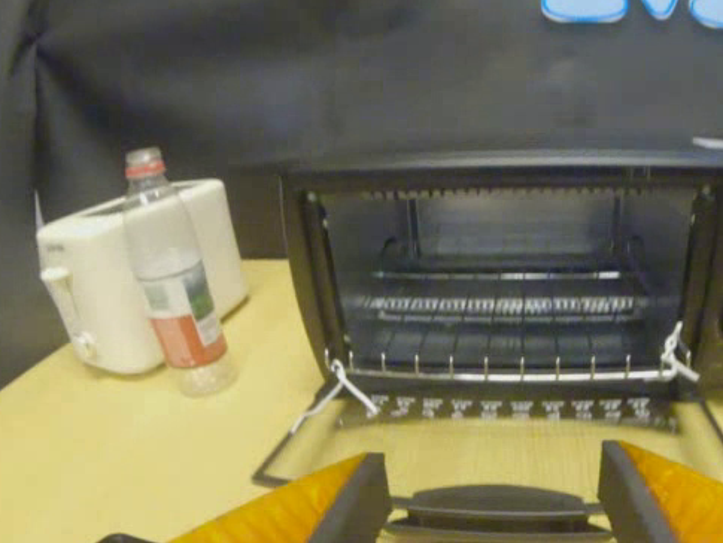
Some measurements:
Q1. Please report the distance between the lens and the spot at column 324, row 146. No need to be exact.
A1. around 68 cm

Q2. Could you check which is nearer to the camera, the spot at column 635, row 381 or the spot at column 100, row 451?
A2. the spot at column 635, row 381

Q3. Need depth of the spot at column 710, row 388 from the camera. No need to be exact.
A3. around 28 cm

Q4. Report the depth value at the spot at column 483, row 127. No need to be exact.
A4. around 61 cm

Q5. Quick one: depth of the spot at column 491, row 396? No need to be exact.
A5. around 35 cm

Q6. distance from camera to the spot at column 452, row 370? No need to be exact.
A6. around 35 cm

